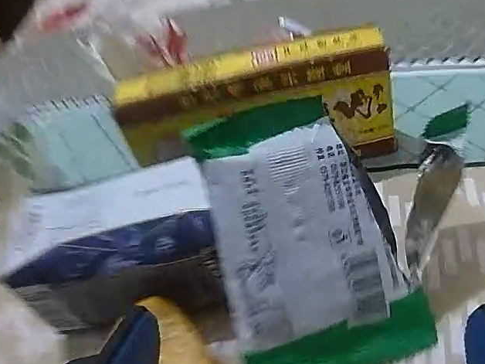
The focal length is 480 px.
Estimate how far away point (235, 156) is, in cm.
13.9
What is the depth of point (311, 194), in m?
0.139
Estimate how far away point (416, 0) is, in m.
0.335
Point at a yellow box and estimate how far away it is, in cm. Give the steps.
Pixel: (343, 67)
Edges: (114, 114), (390, 89)
Size in the image = sqrt((390 - 114)**2 + (114 - 89)**2) = 277 px
Physical size ~ 11.8 cm
Distance from the camera = focal length * physical size / size in the image = 480 * 11.8 / 277 = 20.4 cm
